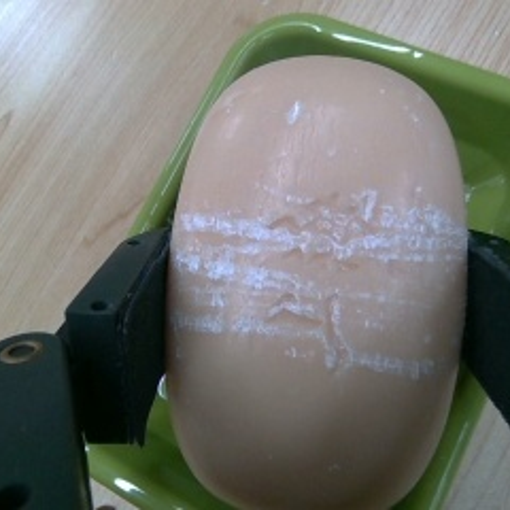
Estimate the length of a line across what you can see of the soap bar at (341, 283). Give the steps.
Physical size ≈ 5.3 cm
Opposite edges: (168, 278), (463, 287)
Apparent size = √((463 - 168)² + (287 - 278)²) = 295 px
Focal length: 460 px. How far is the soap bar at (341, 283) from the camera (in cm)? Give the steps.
Depth = focal length · physical size / apparent size = 460 · 5.3 / 295 = 8.3 cm
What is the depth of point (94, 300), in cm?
7.0
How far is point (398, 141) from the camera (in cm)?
8.1
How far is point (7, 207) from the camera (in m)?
0.169
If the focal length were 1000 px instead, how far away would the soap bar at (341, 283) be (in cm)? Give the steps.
Depth = focal length · physical size / apparent size = 1000 · 5.3 / 295 = 18.0 cm
